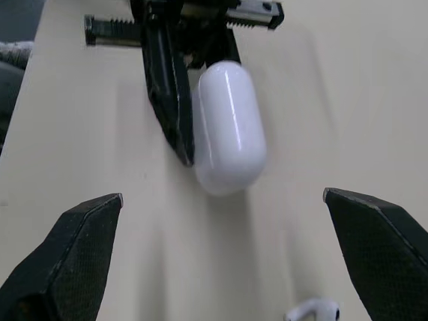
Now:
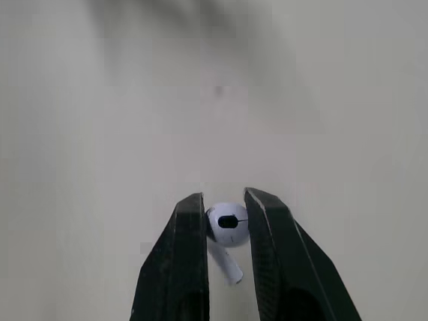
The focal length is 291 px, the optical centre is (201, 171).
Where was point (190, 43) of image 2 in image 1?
hidden
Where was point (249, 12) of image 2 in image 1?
[300, 116]
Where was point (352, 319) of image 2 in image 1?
on the gripper
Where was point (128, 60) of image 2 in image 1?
hidden
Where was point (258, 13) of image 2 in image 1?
[308, 119]
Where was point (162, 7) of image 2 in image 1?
hidden
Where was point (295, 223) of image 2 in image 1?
on the gripper
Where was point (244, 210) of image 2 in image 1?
on the gripper
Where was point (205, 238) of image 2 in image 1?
on the gripper
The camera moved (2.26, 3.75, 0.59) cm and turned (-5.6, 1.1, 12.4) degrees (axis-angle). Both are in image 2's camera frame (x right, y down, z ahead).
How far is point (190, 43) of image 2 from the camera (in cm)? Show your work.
Same point in image 1: hidden, so can't triangulate
Depth ≈ 19.4 cm
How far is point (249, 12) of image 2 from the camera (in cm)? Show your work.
Same point in image 1: (300, 116)
Lens distortion: small
With the camera's turn undone = (300, 116) rotated by (5.6, -1.1, -12.4) degrees = (279, 66)
Disparity in y = 66 - 12 = 54 px
Pixels from centre = 66 - 171 = -105 px
Depth = (focal length * move down - pixels from centre * move ahead) / disparity = (291 * 3.75 - (-105) * 0.59) / 54 = (1091.25 - (-61.95)) / 54 = 1153.2 / 54 = 21.4 cm
